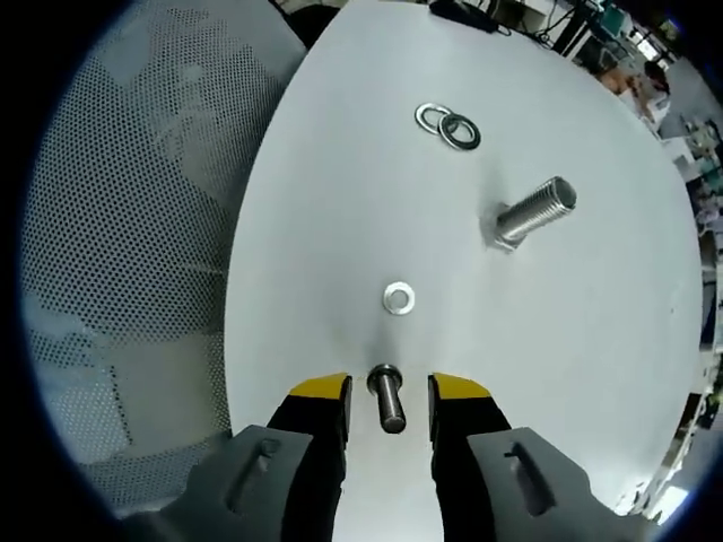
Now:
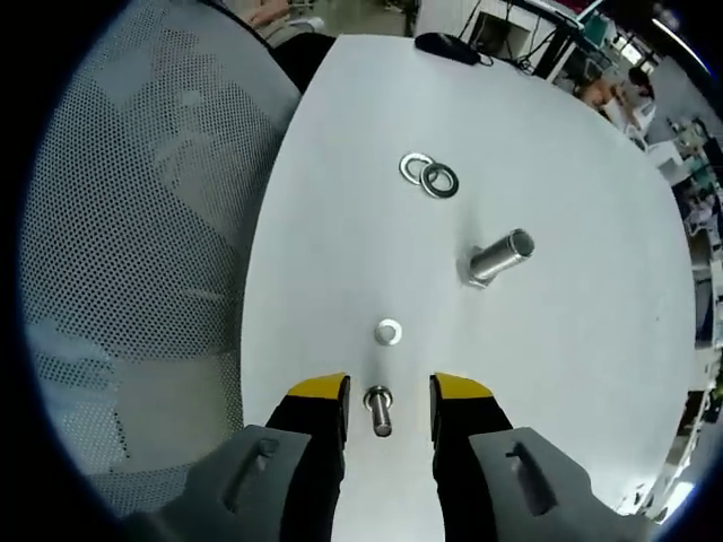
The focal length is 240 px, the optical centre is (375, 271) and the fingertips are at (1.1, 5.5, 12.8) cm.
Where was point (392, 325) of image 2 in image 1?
[405, 290]
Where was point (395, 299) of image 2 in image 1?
[405, 265]
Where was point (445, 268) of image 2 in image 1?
[466, 227]
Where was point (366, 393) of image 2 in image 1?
[371, 373]
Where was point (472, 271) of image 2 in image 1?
[499, 230]
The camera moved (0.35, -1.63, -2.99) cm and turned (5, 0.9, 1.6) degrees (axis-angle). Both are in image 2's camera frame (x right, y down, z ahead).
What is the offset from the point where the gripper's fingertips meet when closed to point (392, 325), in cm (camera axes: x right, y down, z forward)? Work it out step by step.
In image 1: (405, 290)
Lens distortion: small
Corrected for the turn = (405, 290) rotated by (-5, -0.9, -1.6) degrees = (402, 310)
Parallax in y = 310 − 325 = -15 px
Pixels from centre = 310 − 271 = 39 px
Depth = (focal length × move down − pixels from centre × move ahead) / parallax = (240 × (-1.63) − 39 × (-2.99)) / (-15) = (-391.2 − (-116.61)) / (-15) = -274.59 / (-15) = 18.3 cm
Right of the camera = (x − centre x) × depth / focal length = (392 − 375) × 18.3 / 240 = 1.3 cm
Down from the camera = (y − centre y) × depth / focal length = (325 − 271) × 18.3 / 240 = 4.1 cm
Offset = (right, down, depth) − fingertips = (1.3, 4.1, 18.3) − (1.1, 5.5, 12.8) = (0.2, -1.4, 5.5) cm
Would the fingertips close on that exact spot? no
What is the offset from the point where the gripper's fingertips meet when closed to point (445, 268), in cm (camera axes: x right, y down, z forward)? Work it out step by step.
In image 1: (466, 227)
Lens distortion: too large to triangulate
Depth by eye ≈ 18.6 cm
Right of the camera ≈ 5.6 cm
Down from the camera ≈ -0.3 cm
Offset = (right, down, depth) − fingertips = (5.6, -0.3, 18.6) − (1.1, 5.5, 12.8) = (4.5, -5.8, 5.8) cm
Would the fingertips close on that exact spot? no
